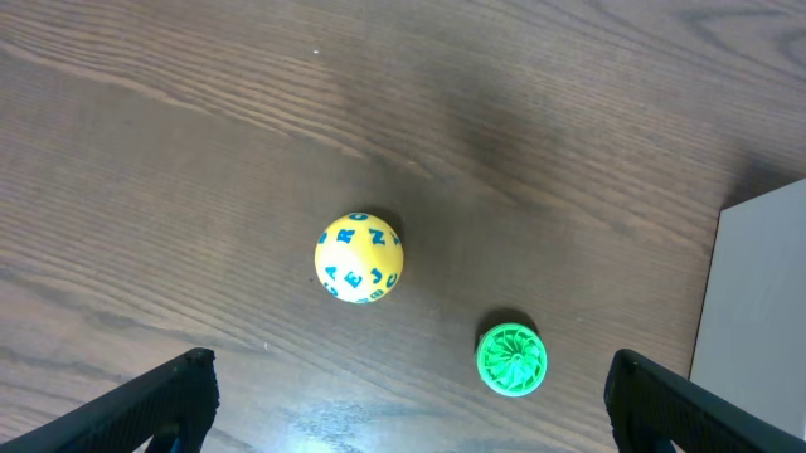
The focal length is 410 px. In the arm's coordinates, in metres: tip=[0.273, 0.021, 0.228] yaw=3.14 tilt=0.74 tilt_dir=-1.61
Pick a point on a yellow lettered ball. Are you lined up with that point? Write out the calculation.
Yellow lettered ball: at (359, 257)
Going straight down, the gripper lands at: (393, 354)
Error right in the image ≈ -0.025 m
Error up in the image ≈ 0.065 m
Image right, in the arm's axes = (cos(yaw), sin(yaw)) = (cos(3.14), sin(3.14)) = (-1.000, 0.002)
Image up, in the arm's axes = (-sin(yaw), cos(yaw)) = (-0.002, -1.000)
Move = error right × image right + error up × image up = -0.025 × (-1.000, 0.002) + 0.065 × (-0.002, -1.000) = (0.025, -0.065) m
Goal = tip + move = (0.273, 0.021) + (0.025, -0.065) = (0.298, -0.044) m
Length of the move = √(0.025² + (-0.065)²) = 0.070 m
Lined up (within 0.02 m)? 0.070 ≥ 0.02, so no
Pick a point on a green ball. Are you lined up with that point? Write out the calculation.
Green ball: at (511, 359)
Going straight down, the gripper lands at: (393, 354)
Error right in the image ≈ 0.086 m
Error up in the image ≈ -0.002 m
Image right, in the arm's axes = (cos(yaw), sin(yaw)) = (cos(3.14), sin(3.14)) = (-1.000, 0.002)
Image up, in the arm's axes = (-sin(yaw), cos(yaw)) = (-0.002, -1.000)
Move = error right × image right + error up × image up = 0.086 × (-1.000, 0.002) + (-0.002) × (-0.002, -1.000) = (-0.086, 0.002) m
Goal = tip + move = (0.273, 0.021) + (-0.086, 0.002) = (0.187, 0.023) m
Length of the move = √((-0.086)² + 0.002²) = 0.086 m
Lined up (within 0.02 m)? 0.086 ≥ 0.02, so no
